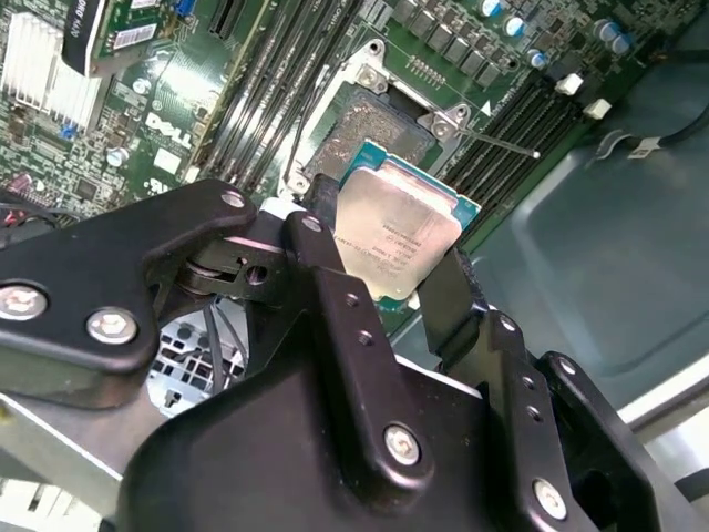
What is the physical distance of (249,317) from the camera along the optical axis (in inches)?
4.29

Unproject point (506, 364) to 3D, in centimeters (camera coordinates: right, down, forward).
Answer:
(3.4, 2.2, 9.7)

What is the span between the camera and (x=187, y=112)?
9.33 inches

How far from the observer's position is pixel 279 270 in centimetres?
10.5

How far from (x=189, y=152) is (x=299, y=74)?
3.09 inches

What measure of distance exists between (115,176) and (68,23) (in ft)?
0.389

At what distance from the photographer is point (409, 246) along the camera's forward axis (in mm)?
149

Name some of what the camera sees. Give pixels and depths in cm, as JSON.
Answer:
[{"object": "socket", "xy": [377, 124], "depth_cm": 23.3}, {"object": "cpu", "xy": [394, 229], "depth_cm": 14.6}]

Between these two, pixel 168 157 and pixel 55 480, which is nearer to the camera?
pixel 55 480

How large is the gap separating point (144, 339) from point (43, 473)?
2.3 cm

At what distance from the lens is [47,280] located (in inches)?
2.42

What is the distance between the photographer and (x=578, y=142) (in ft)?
0.779

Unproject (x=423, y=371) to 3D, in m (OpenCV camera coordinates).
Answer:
(0.015, 0.023, 0.092)

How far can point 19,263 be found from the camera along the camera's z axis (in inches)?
2.43

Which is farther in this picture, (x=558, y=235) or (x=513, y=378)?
(x=558, y=235)

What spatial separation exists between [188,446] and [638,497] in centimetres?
8.4

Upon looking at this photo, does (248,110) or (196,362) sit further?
(196,362)

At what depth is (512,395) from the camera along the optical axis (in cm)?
8.7
